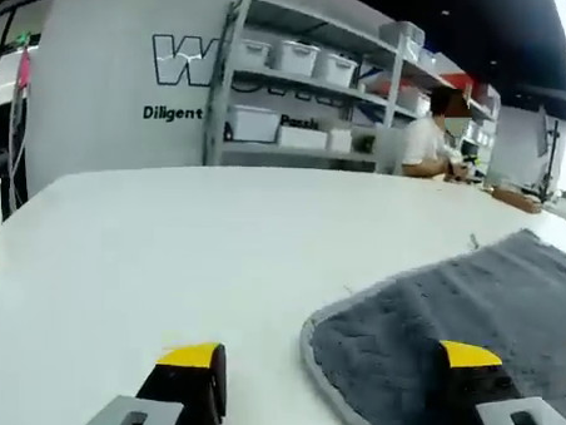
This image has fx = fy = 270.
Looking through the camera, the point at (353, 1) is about 230.9 centimetres away.
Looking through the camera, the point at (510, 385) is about 5.2 centimetres away.
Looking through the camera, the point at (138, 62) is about 171.6 centimetres away.
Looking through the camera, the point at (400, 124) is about 301.9 centimetres away.
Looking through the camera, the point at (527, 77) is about 267.3 centimetres away.
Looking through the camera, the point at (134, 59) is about 168.9 centimetres away.
